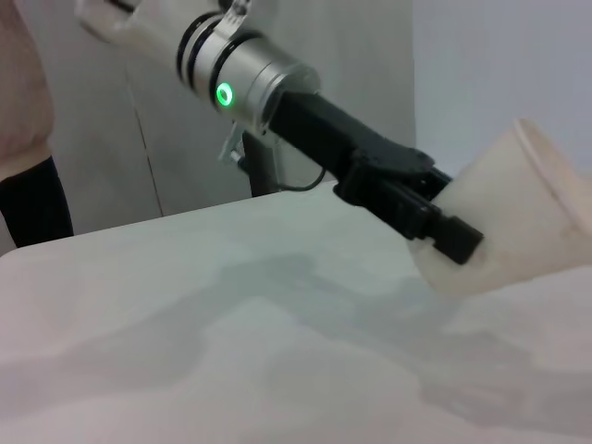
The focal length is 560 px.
Prompt: camera to point (193, 116) longer than camera to point (84, 319)? Yes or no?
Response: Yes.

Prompt: Guess how far point (469, 132) is from the lens. Tell me briefly.
Response: 71.4 centimetres or so.

Prompt: In this picture, how far from the camera is point (80, 252)? Answer in a sentence.
Response: Point (80, 252) sits about 66.6 centimetres away.

Prompt: What's the depth to point (11, 394)? Answer in a sentence.
Response: Point (11, 394) sits about 42.2 centimetres away.

Prompt: Order point (101, 325) and point (184, 156) by distance to the camera: which is closest? Answer in a sentence.
Response: The nearer one is point (101, 325).

